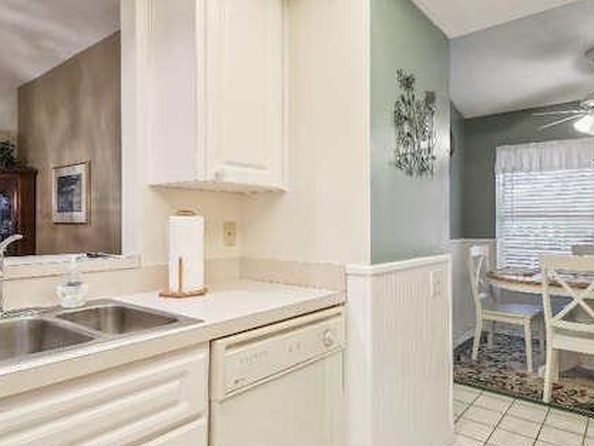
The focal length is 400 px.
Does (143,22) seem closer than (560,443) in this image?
Yes

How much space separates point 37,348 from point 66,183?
2.37 metres

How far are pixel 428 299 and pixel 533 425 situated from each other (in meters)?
1.19

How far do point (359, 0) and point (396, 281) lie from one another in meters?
1.16

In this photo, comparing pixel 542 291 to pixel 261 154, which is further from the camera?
pixel 542 291

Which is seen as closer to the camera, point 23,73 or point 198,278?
point 198,278

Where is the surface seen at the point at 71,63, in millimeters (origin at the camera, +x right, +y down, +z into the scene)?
(-1763, -1257, 3376)

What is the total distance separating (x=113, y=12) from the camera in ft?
8.54

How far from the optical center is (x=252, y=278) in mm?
2003

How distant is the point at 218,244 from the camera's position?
6.60 ft

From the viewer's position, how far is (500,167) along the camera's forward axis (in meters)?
4.49

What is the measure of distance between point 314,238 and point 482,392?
1975mm

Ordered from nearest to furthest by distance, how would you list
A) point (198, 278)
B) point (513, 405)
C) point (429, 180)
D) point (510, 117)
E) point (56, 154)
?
1. point (198, 278)
2. point (429, 180)
3. point (513, 405)
4. point (56, 154)
5. point (510, 117)

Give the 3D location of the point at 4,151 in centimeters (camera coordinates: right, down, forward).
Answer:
(-264, -64, 391)

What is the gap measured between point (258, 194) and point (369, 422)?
1.14 meters

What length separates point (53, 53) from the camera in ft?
11.1

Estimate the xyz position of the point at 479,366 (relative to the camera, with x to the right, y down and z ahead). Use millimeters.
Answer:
(1537, 1210, 3239)

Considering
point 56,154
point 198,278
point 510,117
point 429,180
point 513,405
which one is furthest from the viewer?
point 510,117

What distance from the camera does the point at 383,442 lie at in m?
1.61

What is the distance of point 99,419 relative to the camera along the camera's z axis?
0.94 m

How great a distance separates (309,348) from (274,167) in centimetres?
80

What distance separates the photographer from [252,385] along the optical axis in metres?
1.24

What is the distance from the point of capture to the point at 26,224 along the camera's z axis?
394 cm
